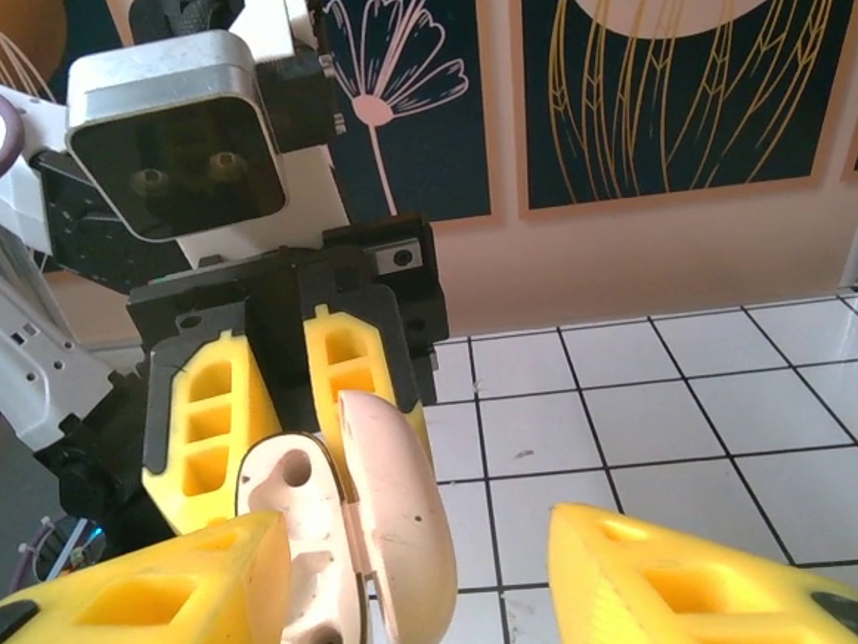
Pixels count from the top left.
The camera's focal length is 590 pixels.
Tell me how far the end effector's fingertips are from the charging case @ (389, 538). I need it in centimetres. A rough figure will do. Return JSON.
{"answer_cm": 1}
